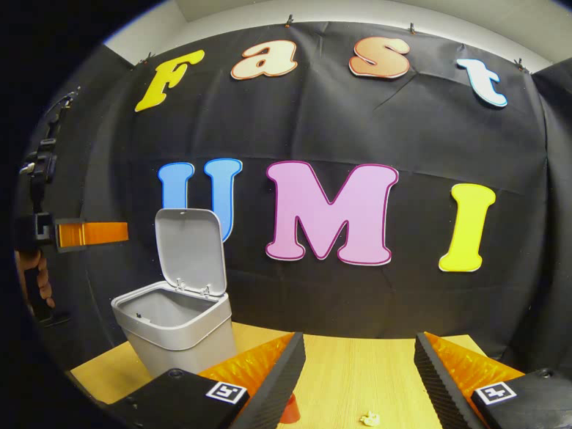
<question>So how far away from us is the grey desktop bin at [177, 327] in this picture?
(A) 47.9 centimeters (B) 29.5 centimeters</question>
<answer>B</answer>
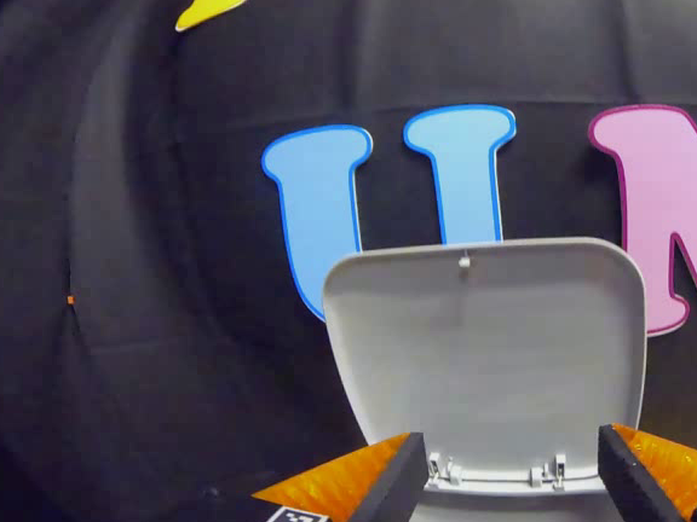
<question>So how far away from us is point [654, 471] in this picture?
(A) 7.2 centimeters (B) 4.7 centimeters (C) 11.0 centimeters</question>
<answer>A</answer>
